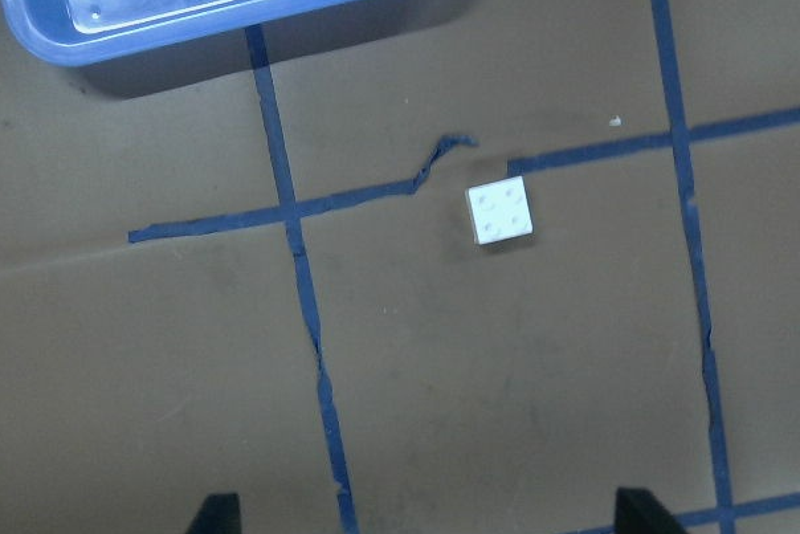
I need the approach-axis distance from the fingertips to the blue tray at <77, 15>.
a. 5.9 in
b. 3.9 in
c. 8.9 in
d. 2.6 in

c

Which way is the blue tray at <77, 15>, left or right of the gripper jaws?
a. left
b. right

a

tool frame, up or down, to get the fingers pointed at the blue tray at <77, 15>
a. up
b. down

a

